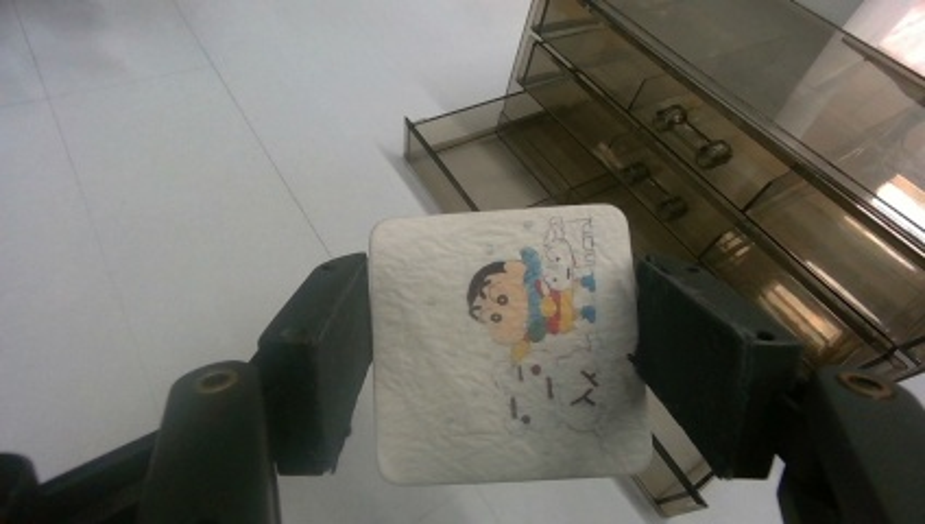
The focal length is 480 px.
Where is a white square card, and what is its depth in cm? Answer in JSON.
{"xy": [507, 346], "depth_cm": 8.6}
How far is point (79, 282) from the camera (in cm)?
21.0
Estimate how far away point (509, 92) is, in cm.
29.4
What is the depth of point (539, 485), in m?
0.191
